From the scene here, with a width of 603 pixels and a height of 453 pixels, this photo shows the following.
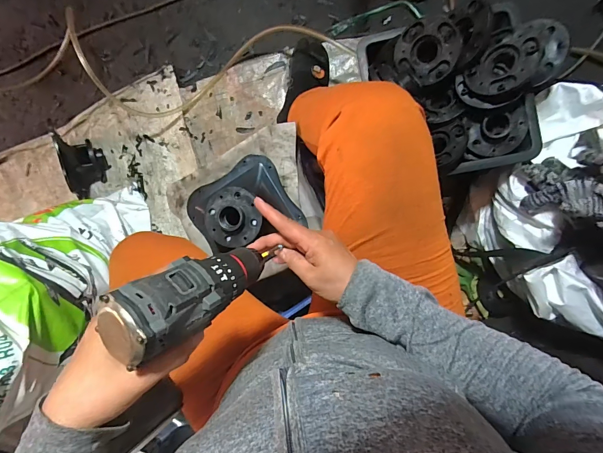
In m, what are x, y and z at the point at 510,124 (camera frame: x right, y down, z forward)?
(0.333, -0.162, 0.554)

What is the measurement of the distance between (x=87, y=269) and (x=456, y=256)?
0.789 meters

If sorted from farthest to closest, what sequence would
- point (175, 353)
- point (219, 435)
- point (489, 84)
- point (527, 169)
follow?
point (527, 169) → point (489, 84) → point (175, 353) → point (219, 435)

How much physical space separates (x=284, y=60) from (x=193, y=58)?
251mm

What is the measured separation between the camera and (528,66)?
0.492 m

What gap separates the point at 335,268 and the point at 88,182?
89.7 cm

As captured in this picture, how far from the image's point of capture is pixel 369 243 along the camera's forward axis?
428 millimetres

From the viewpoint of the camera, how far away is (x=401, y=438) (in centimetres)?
19.8

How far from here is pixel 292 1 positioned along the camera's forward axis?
33.26 inches

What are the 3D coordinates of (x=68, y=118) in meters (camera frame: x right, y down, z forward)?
(-0.653, -0.300, 0.928)

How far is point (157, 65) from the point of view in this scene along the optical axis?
0.906 meters

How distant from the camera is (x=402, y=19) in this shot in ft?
2.645

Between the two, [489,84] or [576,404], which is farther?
[489,84]

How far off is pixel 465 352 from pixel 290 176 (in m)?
0.386

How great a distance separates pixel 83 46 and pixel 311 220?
86.2cm

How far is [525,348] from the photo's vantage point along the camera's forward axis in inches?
12.76

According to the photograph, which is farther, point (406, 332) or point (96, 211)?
point (96, 211)

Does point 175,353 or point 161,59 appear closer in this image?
point 175,353

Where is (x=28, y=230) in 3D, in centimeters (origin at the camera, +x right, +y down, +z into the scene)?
(-49.5, 0.7, 59.3)

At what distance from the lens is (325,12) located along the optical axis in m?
0.847

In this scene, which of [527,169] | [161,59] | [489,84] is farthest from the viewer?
[161,59]

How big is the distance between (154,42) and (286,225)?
0.812 metres

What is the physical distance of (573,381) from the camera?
0.302 m
